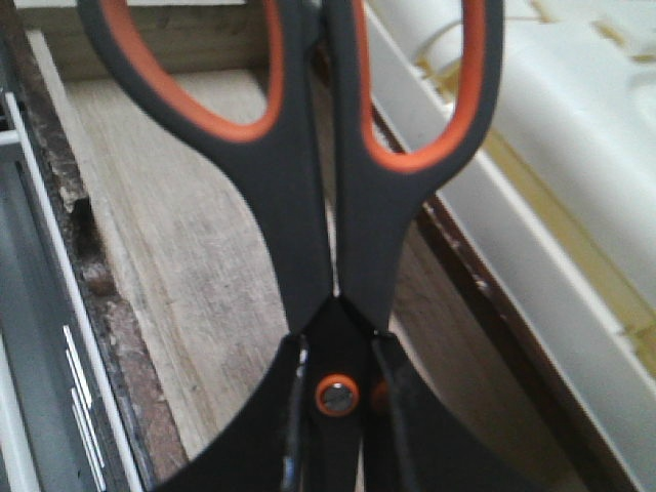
- If I'm looking through this camera, how far away is the point at (483, 413)? Tell me briefly.
- 261 millimetres, roughly.
- If I'm looking through this camera, how far away is the point at (379, 477)? Tell me briefly.
- 65 millimetres, roughly.
- If I'm looking through this camera, how far away is the point at (426, 414)? Tell me briefly.
- 78 millimetres, roughly.
- If I'm looking through this camera, how far away is the point at (82, 356)? Tell me briefly.
- 177 millimetres, roughly.
- If I'm looking through this camera, how far away is the point at (97, 141)? Tell me briefly.
- 265 millimetres, roughly.
- If I'm looking through this camera, how far away is the point at (265, 153)? Tell me briefly.
- 99 millimetres, roughly.
- what is distance of the point at (560, 469) to the camera
Tell me briefly.
- It's roughly 251 millimetres from the lens.
- Can you measure the point at (483, 413) to the point at (560, 469)? Tell me briefly.
- The distance is about 44 millimetres.
